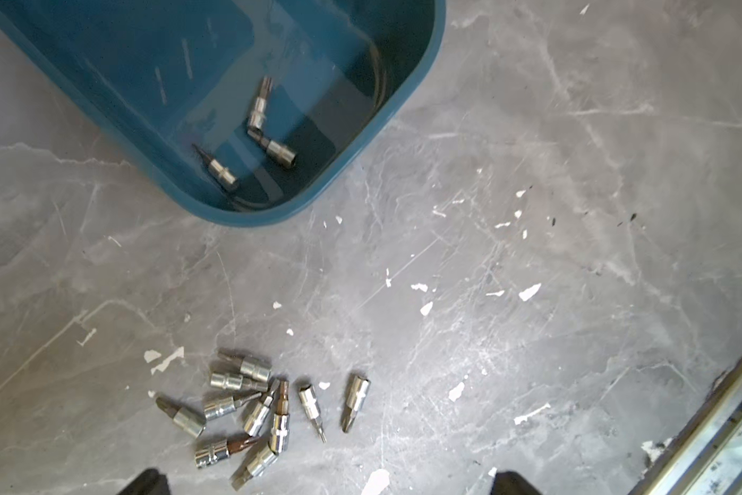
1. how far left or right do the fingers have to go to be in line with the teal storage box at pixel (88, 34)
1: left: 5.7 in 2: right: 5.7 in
1: left: 5.7 in
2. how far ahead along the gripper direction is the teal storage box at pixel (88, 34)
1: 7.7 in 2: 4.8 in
1: 7.7 in
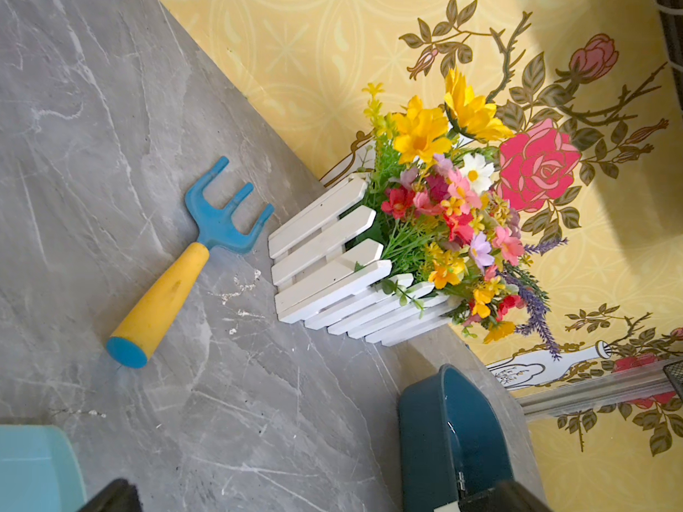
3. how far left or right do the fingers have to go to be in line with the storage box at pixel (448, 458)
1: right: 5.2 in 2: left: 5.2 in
1: right: 5.2 in
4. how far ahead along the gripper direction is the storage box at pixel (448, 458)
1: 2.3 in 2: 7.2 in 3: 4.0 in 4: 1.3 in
2: 7.2 in
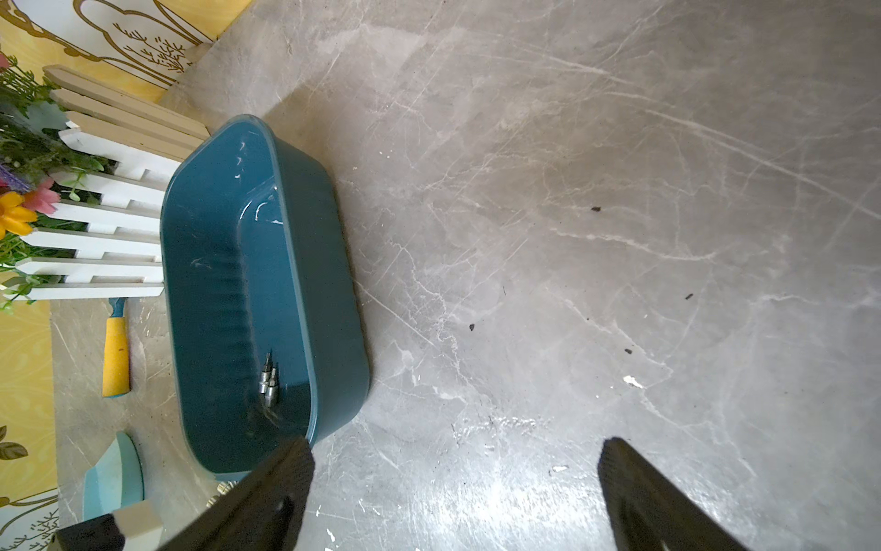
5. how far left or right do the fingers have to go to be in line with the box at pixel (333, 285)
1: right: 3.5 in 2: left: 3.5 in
2: left: 3.5 in
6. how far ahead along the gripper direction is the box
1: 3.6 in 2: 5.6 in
2: 5.6 in
